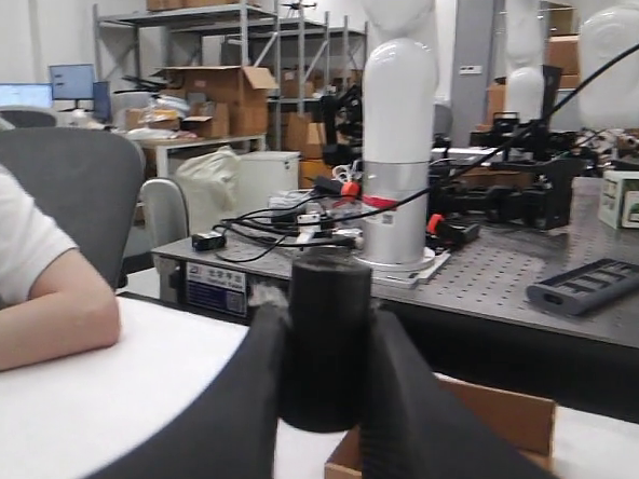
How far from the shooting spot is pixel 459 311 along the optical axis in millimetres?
626

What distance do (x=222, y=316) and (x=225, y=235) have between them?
0.493 ft

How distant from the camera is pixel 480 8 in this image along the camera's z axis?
555.6cm

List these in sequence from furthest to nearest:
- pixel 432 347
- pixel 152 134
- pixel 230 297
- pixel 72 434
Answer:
pixel 152 134 > pixel 230 297 > pixel 432 347 > pixel 72 434

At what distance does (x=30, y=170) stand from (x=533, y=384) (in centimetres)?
91.4

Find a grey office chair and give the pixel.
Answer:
(71,185)

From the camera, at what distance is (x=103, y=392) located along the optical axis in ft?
1.89

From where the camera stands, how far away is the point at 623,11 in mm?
604

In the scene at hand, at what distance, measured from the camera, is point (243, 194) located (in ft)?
12.35

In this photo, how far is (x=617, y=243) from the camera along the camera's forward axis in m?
0.89

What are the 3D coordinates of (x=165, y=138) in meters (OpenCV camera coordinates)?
(-1.005, -0.660, 3.398)

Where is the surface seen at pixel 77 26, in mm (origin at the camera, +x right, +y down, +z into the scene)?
(-2154, -1896, 4598)

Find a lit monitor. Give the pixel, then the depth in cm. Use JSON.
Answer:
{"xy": [71, 81], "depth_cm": 424.1}

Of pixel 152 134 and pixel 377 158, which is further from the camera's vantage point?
pixel 152 134

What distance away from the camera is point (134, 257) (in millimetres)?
2012

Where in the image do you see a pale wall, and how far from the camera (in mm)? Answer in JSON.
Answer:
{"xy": [5, 30], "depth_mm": 4091}

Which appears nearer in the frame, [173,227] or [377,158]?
[377,158]

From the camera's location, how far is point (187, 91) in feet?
12.29

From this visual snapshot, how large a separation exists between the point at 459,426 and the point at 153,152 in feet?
11.96

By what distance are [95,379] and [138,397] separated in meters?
0.07
